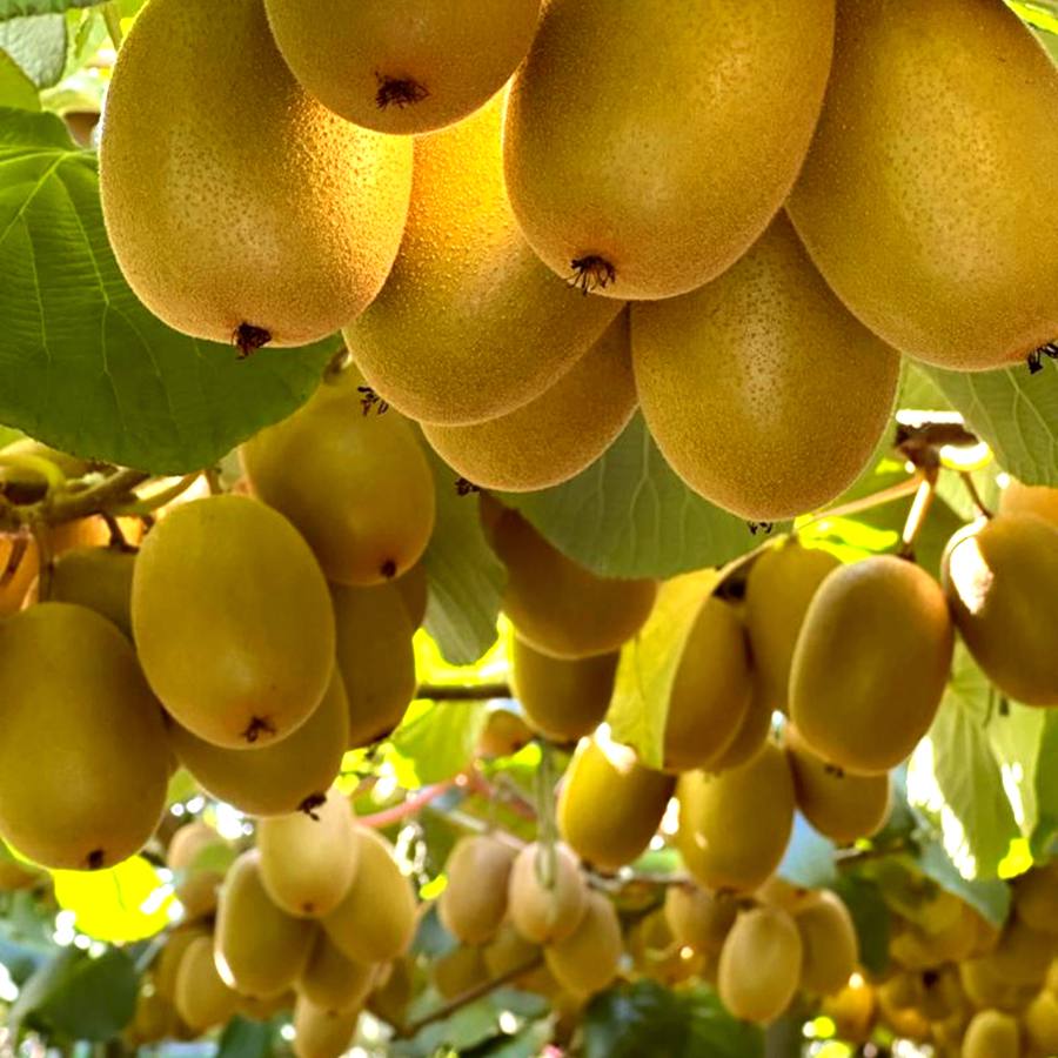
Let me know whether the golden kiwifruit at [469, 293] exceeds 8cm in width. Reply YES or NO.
NO
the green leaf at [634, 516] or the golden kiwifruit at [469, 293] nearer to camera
golden kiwifruit
